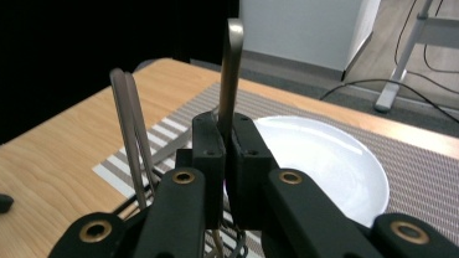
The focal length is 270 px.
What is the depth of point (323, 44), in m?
1.64
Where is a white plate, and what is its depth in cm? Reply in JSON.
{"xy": [313, 148], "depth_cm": 37.5}
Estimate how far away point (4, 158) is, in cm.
42.0
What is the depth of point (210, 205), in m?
0.08
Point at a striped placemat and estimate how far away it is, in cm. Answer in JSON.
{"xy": [422, 171], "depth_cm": 33.4}
